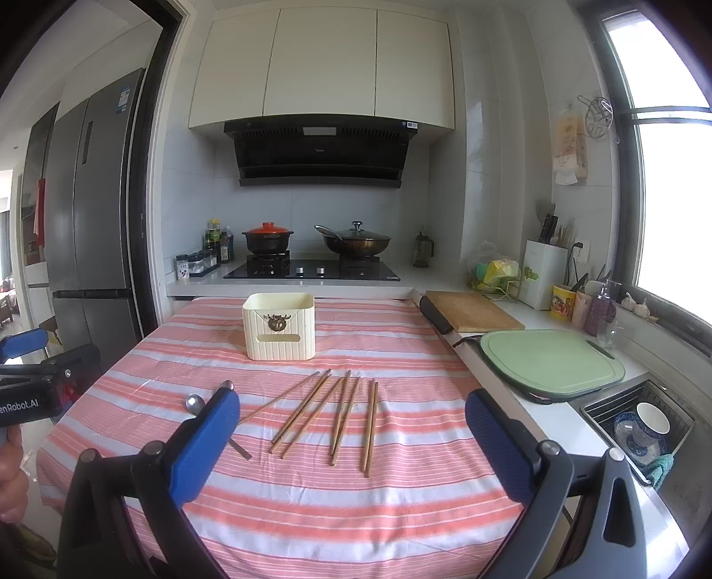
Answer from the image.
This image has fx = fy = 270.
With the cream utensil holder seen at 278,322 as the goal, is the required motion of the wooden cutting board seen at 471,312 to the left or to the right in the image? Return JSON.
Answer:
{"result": "left"}
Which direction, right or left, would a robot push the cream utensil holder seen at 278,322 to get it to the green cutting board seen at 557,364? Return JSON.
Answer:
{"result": "right"}
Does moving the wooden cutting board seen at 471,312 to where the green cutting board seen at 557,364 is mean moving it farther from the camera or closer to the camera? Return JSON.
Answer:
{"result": "closer"}
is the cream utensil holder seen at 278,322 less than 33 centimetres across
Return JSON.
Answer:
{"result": true}
